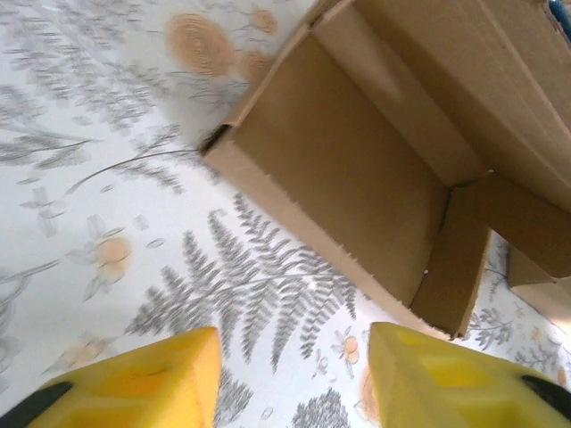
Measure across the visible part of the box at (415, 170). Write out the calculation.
Physical span ≈ 15.7 cm
Opposite edges: (336, 267), (545, 16)
Apparent span = sqrt((545 - 336)^2 + (267 - 16)^2) = 327 px
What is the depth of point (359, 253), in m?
0.25
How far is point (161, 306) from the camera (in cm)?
16.8
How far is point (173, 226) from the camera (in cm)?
17.8
